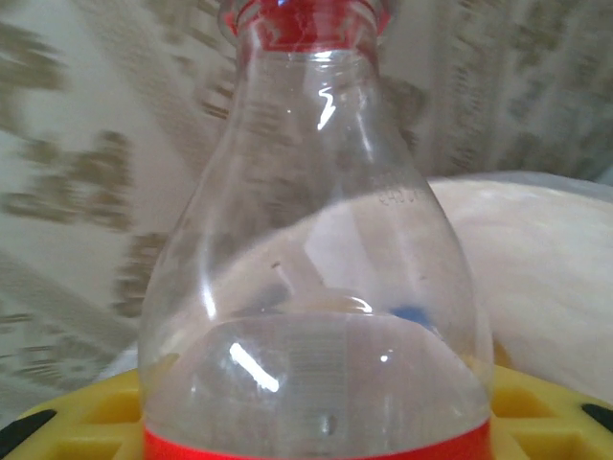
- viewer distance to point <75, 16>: 11 cm
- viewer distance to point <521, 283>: 21 cm
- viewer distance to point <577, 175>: 48 cm
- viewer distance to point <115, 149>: 14 cm
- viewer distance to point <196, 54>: 13 cm
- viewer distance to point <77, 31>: 11 cm
